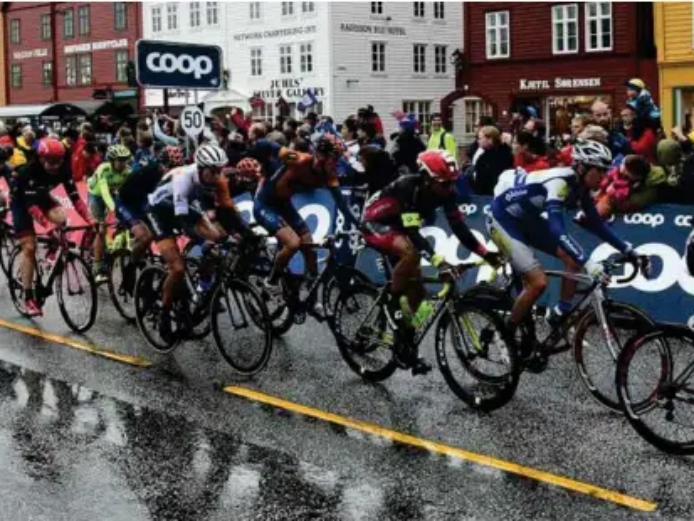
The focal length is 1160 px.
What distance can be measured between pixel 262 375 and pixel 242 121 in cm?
1472

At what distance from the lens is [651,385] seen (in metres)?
7.16

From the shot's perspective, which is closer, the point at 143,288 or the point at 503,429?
the point at 503,429

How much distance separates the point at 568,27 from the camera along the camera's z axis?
43.6 m

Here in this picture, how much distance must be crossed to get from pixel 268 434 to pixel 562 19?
3840 cm

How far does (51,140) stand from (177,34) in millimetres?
45231

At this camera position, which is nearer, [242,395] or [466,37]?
[242,395]

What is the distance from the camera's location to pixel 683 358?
272 inches

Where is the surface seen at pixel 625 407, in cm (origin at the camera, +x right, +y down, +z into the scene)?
(177, 93, 729)

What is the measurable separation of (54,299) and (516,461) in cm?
818

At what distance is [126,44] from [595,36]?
2685 centimetres

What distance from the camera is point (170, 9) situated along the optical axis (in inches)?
2232

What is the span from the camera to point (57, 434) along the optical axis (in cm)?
788

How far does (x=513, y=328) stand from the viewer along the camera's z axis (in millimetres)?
8206

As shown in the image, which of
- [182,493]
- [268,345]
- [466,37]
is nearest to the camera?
[182,493]

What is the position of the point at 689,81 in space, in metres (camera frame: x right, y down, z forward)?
(11.38, -5.95, 38.06)

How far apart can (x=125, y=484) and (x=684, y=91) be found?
35.1 meters

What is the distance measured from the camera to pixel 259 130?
19.1 m

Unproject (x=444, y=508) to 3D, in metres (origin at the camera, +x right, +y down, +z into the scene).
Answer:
(0.51, 1.30, 6.08)

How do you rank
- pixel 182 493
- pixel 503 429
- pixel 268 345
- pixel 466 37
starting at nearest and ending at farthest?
1. pixel 182 493
2. pixel 503 429
3. pixel 268 345
4. pixel 466 37

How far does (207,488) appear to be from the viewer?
657cm

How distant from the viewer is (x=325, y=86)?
158ft

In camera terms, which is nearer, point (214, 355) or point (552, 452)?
point (552, 452)
